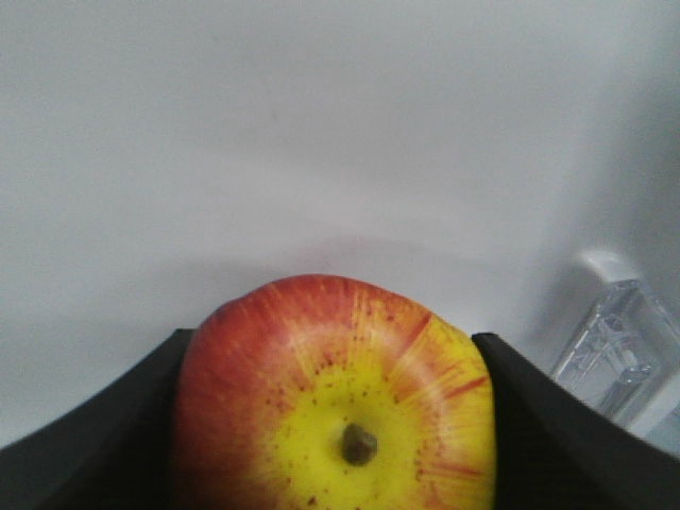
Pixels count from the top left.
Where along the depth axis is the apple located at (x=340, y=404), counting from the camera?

Roughly 9.5 centimetres.

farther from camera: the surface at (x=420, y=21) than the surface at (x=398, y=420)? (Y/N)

Y.

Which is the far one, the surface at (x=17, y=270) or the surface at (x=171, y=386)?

The surface at (x=17, y=270).

